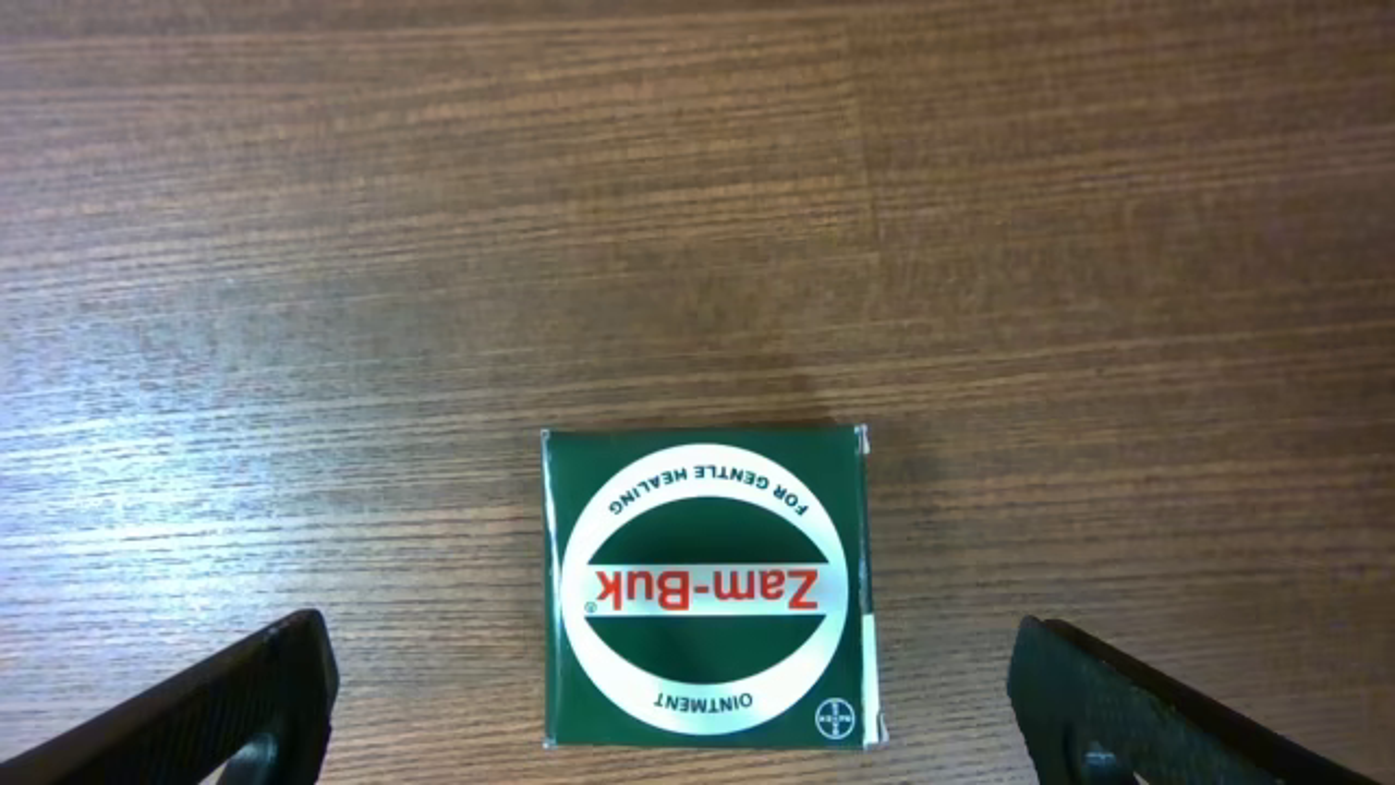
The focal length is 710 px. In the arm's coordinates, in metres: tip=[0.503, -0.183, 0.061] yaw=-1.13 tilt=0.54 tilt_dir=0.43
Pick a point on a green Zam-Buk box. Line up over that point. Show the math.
Green Zam-Buk box: pixel (709, 589)
Going straight down, the gripper lands at: (690, 587)
Offset right in the image ≈ 0.004 m
Offset up in the image ≈ 0.001 m
Image right, in the arm's axes = (cos(yaw), sin(yaw)) = (cos(-1.13), sin(-1.13)) = (0.427, -0.904)
Image up, in the arm's axes = (-sin(yaw), cos(yaw)) = (0.904, 0.427)
Move = offset right × image right + offset up × image up = 0.004 × (0.427, -0.904) + 0.001 × (0.904, 0.427) = (0.003, -0.003) m
Target = tip + move = (0.503, -0.183) + (0.003, -0.003) = (0.506, -0.186) m
Distance to move = √(0.003² + (-0.003)²) = 0.004 m
Lined up before the move (within 0.02 m)? 0.004 < 0.02, so yes
